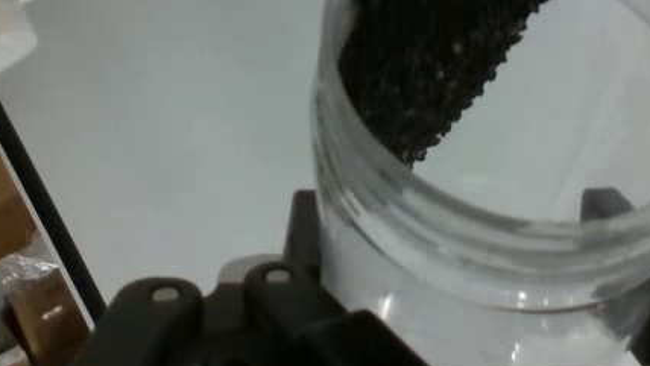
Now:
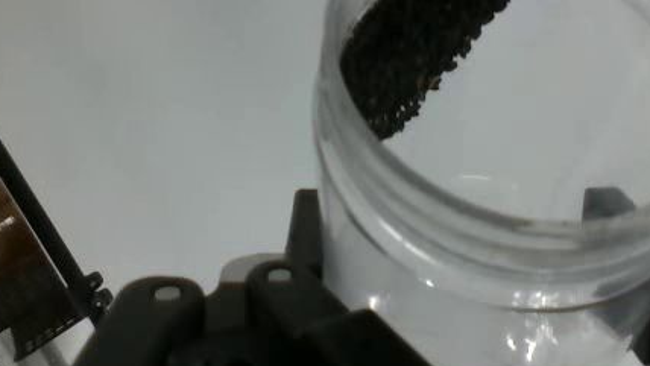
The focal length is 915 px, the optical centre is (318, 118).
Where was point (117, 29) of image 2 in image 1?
[185, 132]
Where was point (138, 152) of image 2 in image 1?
[197, 253]
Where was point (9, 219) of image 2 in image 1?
[57, 308]
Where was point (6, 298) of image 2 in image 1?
out of view
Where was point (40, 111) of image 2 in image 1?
[105, 209]
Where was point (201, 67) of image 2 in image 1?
[263, 172]
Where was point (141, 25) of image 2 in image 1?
[208, 129]
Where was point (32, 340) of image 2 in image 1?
out of view
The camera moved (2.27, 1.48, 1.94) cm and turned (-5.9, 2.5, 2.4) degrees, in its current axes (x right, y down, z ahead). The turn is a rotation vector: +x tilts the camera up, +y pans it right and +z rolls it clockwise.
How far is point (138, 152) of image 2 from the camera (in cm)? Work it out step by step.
Same point in image 1: (197, 253)
Lens distortion: small
Corrected for the turn = (197, 253) rotated by (5.9, -2.5, -2.4) degrees = (161, 164)
Disparity in x = 161 − 138 = 23 px
Pixels from centre = 161 − 318 = -157 px
Depth = (focal length × move right − pixels from centre × move ahead) ÷ disparity = (915 × 2.27 − (-157) × 1.94) ÷ 23 = (2077.05 − (-304.58)) ÷ 23 = 2381.63 ÷ 23 = 103.5 cm
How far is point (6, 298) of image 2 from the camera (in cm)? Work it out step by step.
Same point in image 1: out of view, so can't triangulate
Depth by eye ≈ 176.7 cm
